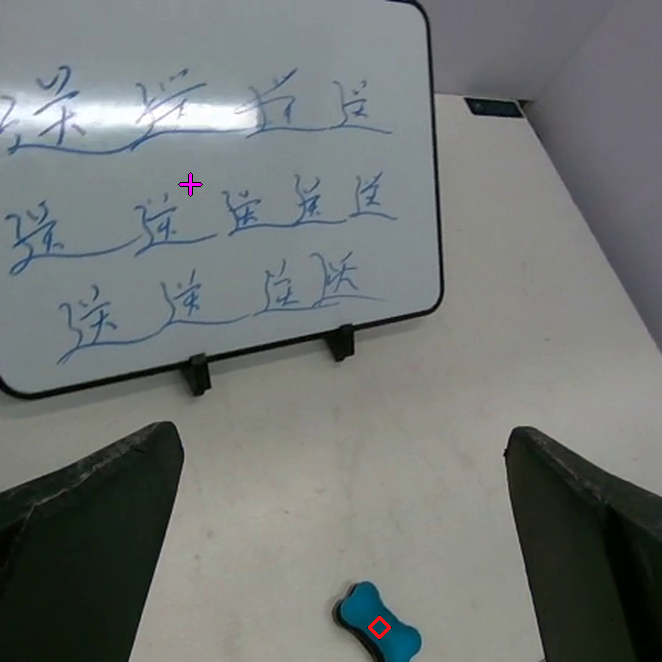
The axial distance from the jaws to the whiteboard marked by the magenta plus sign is 0.325m.
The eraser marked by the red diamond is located 0.377m from the end effector's fingertips.
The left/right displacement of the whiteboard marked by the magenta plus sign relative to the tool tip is 0.131m left.
